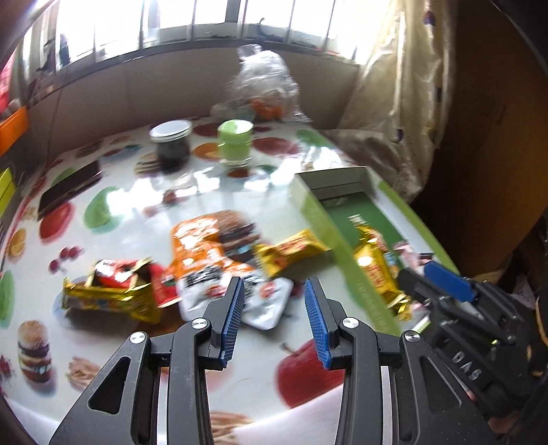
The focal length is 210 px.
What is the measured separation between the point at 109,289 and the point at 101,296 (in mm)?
12

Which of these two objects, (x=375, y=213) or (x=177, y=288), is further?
(x=375, y=213)

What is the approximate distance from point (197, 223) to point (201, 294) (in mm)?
97

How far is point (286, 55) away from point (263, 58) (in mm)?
198

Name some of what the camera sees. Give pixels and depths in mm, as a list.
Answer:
- loose snacks (204, 270): 189 mm
- green box (316, 213): 242 mm
- worktop (240, 369): 149 mm

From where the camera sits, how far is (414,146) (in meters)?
0.514

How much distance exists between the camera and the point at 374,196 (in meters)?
0.321

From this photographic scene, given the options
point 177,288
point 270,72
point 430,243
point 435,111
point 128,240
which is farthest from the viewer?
point 435,111

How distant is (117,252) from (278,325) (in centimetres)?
20.0

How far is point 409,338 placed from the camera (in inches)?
2.39

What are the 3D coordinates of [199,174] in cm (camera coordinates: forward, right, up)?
(30.9, -11.5, 8.7)

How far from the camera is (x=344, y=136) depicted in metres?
0.619

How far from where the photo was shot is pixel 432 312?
9.8 cm

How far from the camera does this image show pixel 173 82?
41.1 centimetres

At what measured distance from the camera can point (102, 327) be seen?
0.142 metres

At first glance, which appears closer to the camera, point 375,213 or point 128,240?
point 128,240

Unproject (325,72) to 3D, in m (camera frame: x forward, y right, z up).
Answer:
(0.545, 0.179, 0.528)

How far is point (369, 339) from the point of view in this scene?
2.57 inches
